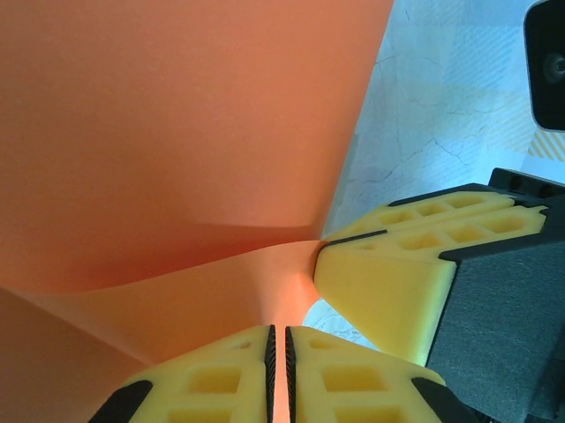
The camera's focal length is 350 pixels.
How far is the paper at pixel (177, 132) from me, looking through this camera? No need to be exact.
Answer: 0.07m
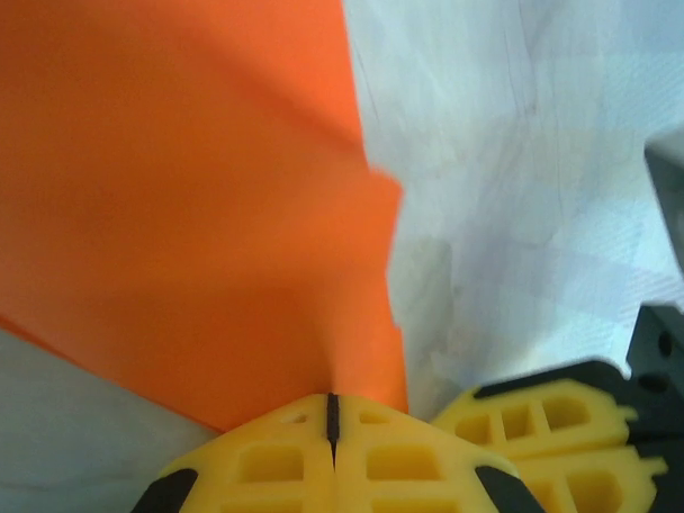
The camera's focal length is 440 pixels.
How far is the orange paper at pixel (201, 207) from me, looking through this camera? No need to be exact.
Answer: 0.06m
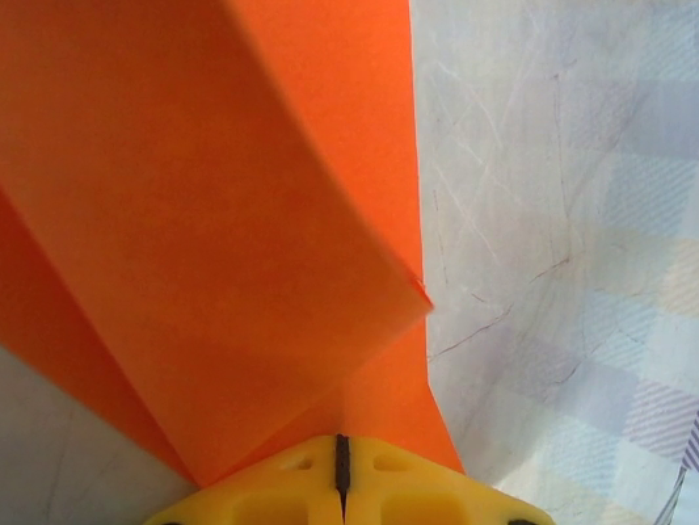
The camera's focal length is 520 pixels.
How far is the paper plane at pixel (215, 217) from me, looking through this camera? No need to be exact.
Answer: 0.06m
